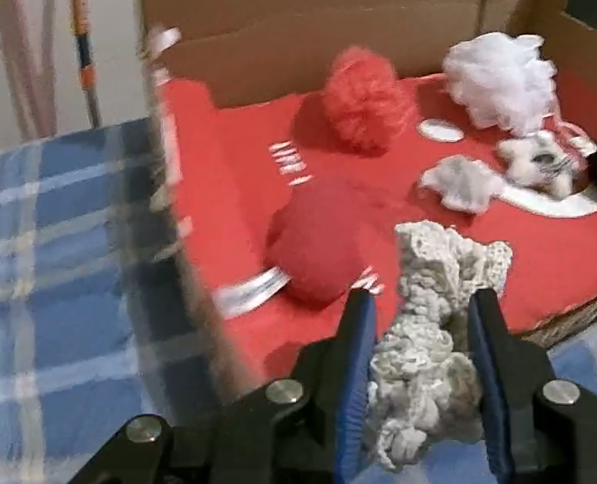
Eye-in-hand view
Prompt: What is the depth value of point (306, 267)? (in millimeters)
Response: approximately 216 mm

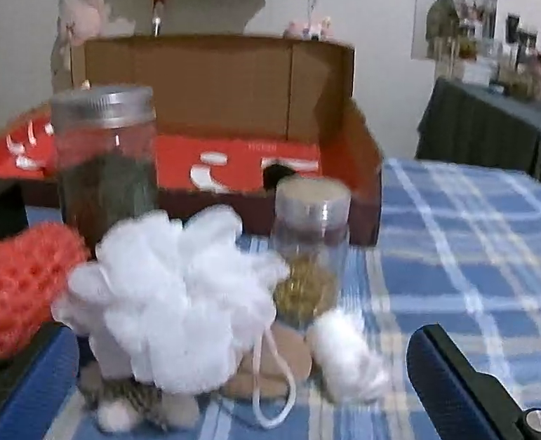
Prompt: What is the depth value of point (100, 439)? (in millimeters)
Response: approximately 162 mm

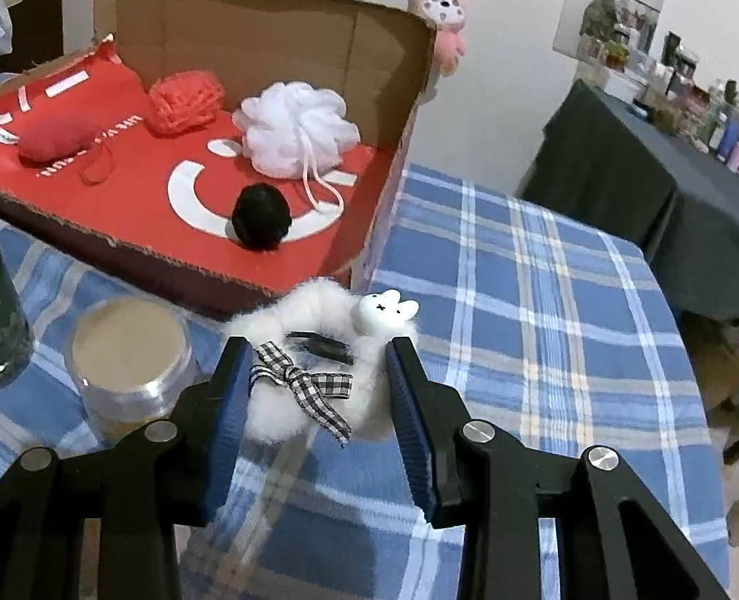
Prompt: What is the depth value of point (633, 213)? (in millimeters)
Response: approximately 628 mm

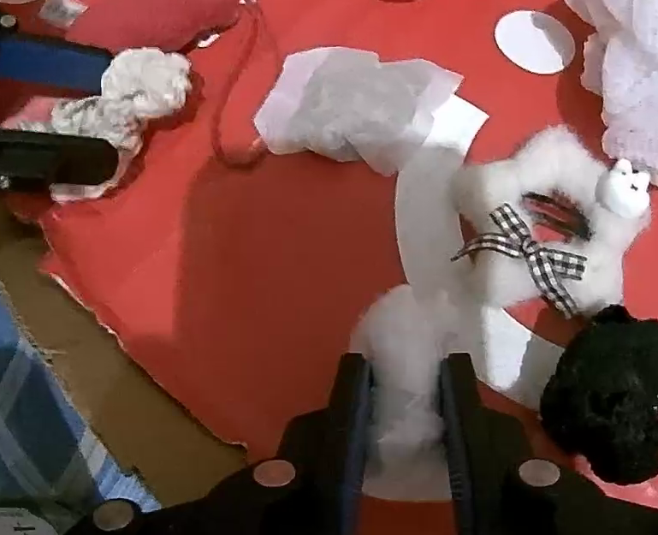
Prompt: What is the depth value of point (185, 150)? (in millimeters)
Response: approximately 187 mm

